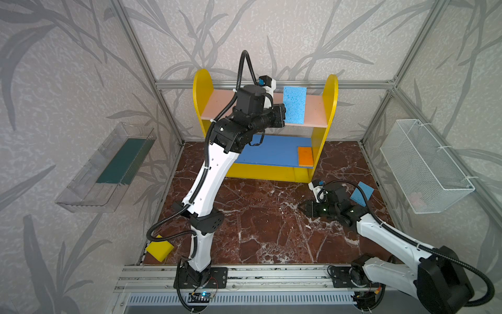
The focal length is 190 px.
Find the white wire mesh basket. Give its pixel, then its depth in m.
(434, 181), 0.626 m
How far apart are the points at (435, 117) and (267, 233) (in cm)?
84.8
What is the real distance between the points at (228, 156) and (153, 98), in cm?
78.6
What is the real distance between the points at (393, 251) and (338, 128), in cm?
84.9
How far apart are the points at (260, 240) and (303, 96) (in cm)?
62.1
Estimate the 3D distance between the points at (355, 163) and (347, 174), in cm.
10.5
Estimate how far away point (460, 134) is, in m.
0.678
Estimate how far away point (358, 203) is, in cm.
96.0
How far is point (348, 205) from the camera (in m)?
0.666
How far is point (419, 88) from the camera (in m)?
0.847
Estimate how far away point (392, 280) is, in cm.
54.4
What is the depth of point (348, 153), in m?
1.180
